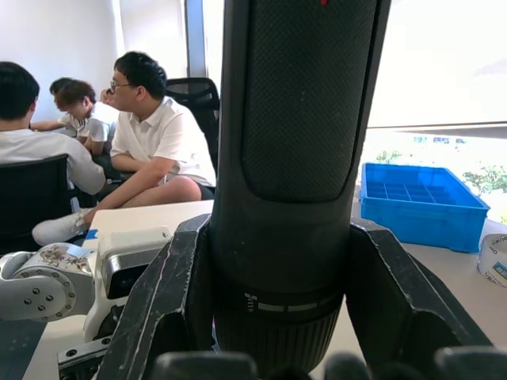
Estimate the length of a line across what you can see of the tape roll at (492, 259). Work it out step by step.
Physical size ≈ 6.7 cm
Edges: (492, 234), (492, 281)
Apparent size = 281 − 234 = 47 px
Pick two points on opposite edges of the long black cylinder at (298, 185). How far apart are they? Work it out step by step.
Physical size ≈ 3.0 cm
Edges: (218, 180), (352, 189)
Apparent size = √((352 − 218)² + (189 − 180)²) = 134 px
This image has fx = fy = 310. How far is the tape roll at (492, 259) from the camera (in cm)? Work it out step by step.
Distance = focal length × physical size ÷ apparent size = 310 × 6.7 ÷ 47 = 44.2 cm
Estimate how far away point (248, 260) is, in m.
0.073
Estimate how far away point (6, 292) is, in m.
0.255
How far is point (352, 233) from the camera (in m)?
0.080
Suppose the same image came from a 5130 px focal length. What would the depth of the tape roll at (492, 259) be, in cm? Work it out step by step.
Distance = focal length × physical size ÷ apparent size = 5130 × 6.7 ÷ 47 = 731.3 cm
